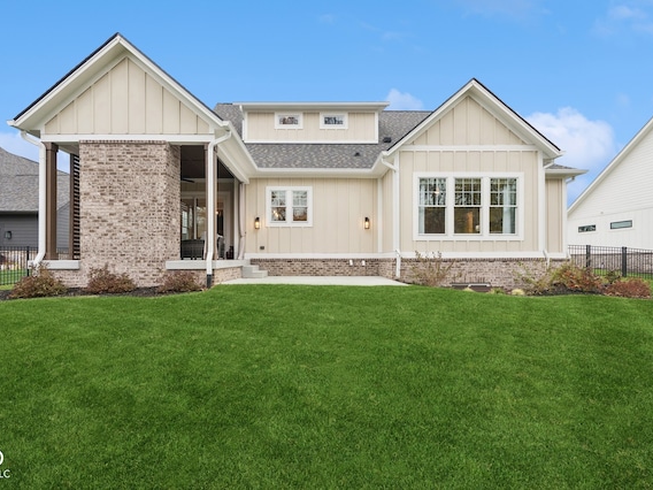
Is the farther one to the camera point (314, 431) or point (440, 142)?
point (440, 142)

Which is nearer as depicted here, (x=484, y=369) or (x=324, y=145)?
(x=484, y=369)

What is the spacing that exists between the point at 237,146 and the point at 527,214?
8.22 metres

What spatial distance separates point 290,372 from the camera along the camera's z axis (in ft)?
15.2

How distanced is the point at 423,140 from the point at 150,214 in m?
7.51

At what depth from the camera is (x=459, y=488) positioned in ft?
10.2

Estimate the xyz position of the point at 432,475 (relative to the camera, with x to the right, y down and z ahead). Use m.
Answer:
(0.84, 1.82, 3.21)

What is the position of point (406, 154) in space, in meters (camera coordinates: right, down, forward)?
(2.24, -2.55, 11.41)

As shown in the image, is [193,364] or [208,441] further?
[193,364]

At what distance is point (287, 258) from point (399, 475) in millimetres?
10286

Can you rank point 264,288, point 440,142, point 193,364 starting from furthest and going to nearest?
point 440,142, point 264,288, point 193,364

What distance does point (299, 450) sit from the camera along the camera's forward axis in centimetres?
342

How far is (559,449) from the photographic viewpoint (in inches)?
140

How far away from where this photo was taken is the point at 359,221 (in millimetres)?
13438

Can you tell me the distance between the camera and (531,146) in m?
11.5

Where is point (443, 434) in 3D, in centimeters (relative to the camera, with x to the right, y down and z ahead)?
(106, 172, 369)

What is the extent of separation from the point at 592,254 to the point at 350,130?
12724 millimetres

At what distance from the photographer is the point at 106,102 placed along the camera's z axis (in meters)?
9.16

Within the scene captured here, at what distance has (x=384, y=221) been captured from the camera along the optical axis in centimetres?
1259

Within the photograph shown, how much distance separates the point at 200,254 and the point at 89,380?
21.8 ft

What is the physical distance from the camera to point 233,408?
155 inches

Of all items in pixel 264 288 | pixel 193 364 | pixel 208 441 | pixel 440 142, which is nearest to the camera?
pixel 208 441

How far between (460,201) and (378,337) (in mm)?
7042
